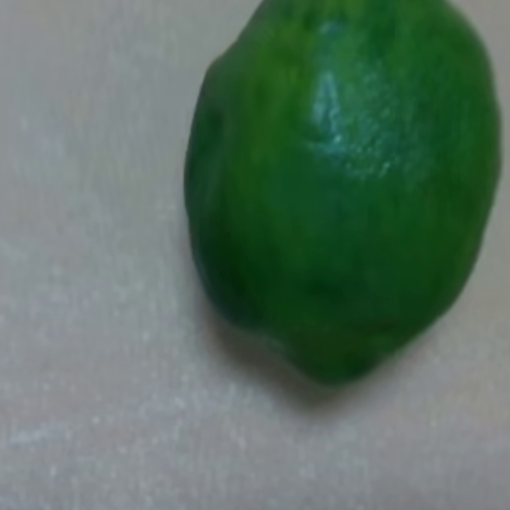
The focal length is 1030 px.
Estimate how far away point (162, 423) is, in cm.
24.8
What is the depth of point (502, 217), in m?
0.245
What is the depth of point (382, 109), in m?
0.185
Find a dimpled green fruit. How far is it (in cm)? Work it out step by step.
Position in the image: (344, 157)
Opposite edges: (225, 316), (464, 19)
Span in the image = sqrt((464 - 225)^2 + (316 - 19)^2) = 381 px
True span: about 7.4 cm
Depth = focal length * true span / span in the image = 1030 * 7.4 / 381 = 20.0 cm
